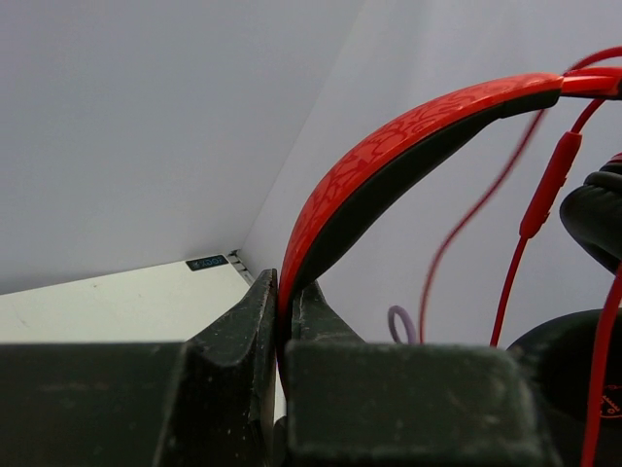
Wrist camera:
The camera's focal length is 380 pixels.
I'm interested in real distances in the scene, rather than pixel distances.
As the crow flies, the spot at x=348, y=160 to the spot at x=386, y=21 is 73 cm.
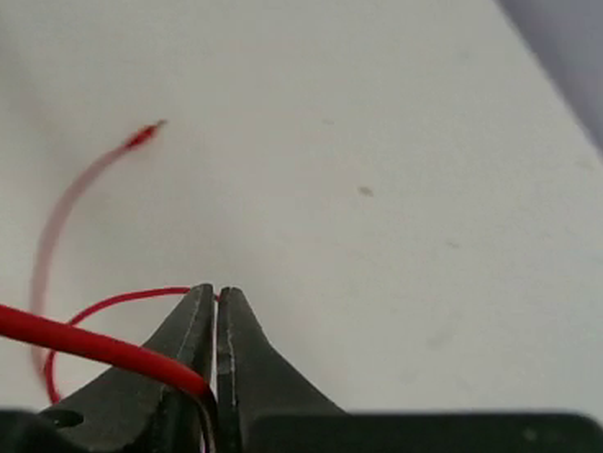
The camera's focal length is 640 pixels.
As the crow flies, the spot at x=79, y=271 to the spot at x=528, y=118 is 37 cm.
